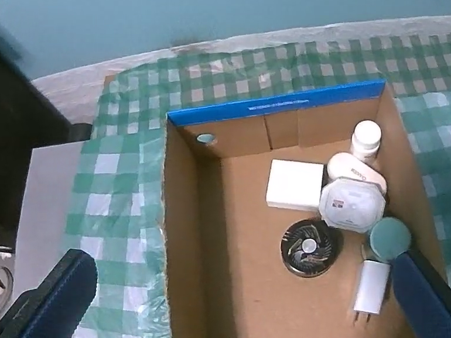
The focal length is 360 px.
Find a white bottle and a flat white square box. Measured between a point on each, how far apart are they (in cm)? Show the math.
White bottle: pixel (365, 137), depth ≈ 35.9 cm
Flat white square box: pixel (295, 185), depth ≈ 37.8 cm
Difference in the image plane ≈ 8.8 cm
Depth difference = 37.8 - 35.9 = 1.9 cm
Distance = √(difference in the image plane² + depth difference²) = √(8.8² + 1.9²) = 9.0 cm
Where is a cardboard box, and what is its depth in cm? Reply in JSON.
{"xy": [198, 280], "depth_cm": 35.7}
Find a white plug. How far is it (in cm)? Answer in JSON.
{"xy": [371, 287], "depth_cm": 29.9}
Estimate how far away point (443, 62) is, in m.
0.83
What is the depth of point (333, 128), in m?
0.40
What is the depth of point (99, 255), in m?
0.41
